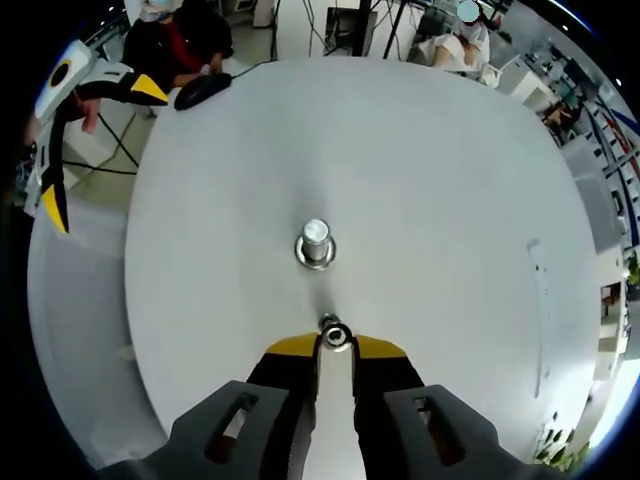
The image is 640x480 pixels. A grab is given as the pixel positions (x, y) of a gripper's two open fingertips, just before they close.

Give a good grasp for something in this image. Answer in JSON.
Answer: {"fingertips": [[290, 246], [340, 245]]}

